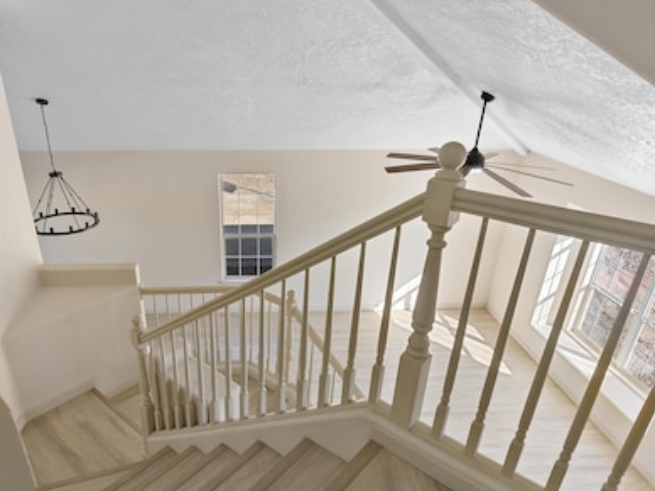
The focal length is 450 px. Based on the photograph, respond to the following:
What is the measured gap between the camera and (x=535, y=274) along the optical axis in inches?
252

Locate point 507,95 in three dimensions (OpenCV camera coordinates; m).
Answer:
(1.30, -1.11, 3.77)

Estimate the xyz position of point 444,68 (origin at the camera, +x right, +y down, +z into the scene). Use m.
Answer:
(0.86, -1.35, 3.80)

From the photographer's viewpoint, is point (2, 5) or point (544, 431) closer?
point (2, 5)

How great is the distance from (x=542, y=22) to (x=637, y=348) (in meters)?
4.25

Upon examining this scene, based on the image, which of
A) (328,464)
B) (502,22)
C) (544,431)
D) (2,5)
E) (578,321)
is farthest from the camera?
(578,321)

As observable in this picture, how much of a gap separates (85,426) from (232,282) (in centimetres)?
361

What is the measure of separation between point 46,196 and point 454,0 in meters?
5.75

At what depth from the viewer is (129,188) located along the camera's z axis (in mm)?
6040

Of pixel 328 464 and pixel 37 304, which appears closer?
pixel 328 464

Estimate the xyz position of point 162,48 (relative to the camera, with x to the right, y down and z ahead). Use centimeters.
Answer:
(-134, -157, 356)

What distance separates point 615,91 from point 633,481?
391 cm

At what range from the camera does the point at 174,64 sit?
149 inches

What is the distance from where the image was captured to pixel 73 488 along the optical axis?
8.37 ft

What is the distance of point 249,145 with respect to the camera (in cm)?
587

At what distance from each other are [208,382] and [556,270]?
4.98 meters

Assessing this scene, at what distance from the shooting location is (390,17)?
10.4 feet

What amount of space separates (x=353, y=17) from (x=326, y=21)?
189mm

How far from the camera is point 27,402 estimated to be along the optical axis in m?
3.15

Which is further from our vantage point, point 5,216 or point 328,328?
point 5,216

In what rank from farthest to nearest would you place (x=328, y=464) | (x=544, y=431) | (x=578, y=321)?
1. (x=578, y=321)
2. (x=544, y=431)
3. (x=328, y=464)

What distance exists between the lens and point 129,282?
3933mm

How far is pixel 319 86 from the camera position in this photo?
433cm
